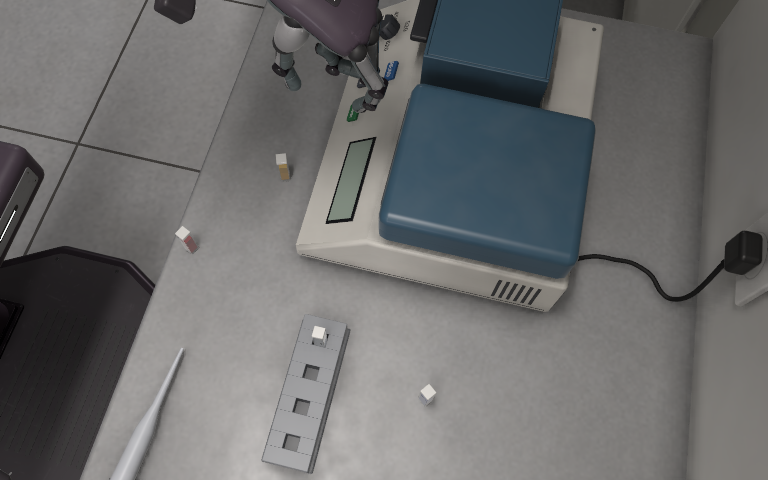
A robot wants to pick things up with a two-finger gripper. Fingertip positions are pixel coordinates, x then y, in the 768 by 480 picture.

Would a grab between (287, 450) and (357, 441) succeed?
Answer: No

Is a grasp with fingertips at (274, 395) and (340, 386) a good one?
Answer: Yes

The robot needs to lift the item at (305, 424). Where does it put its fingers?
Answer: [[276, 385], [338, 400]]

